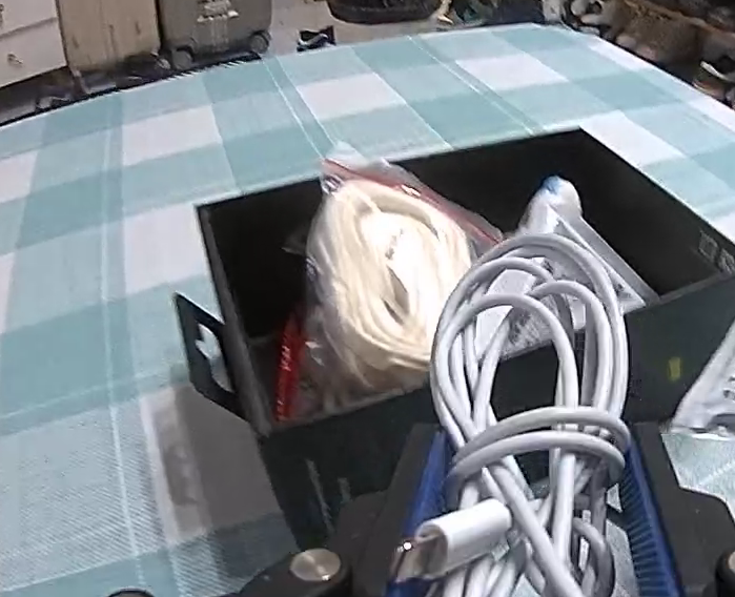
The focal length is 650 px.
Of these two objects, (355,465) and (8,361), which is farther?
(8,361)

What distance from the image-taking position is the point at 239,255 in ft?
0.79

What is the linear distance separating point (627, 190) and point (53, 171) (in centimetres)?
36.9

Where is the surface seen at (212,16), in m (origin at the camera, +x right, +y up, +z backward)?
(-0.453, 0.740, -1.596)

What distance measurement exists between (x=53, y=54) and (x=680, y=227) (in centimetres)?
174.1

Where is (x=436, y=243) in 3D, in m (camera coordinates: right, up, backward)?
(0.023, 0.018, -0.210)

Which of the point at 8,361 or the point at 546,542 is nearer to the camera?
the point at 546,542

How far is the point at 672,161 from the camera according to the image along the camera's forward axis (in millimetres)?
379

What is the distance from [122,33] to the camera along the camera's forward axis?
154.7 centimetres

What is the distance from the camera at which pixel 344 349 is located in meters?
0.18

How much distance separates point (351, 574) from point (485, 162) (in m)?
0.20

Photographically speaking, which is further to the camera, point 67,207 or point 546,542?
point 67,207

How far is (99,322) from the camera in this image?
288 millimetres

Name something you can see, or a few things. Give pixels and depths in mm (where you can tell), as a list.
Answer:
- checked tablecloth (47, 250): 335 mm
- bundled white cable (531, 471)
- open black box (689, 313): 183 mm

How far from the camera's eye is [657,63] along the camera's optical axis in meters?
1.50

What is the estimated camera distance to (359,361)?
0.18 m

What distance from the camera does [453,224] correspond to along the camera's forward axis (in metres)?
0.22

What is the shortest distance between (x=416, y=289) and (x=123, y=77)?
5.655 ft
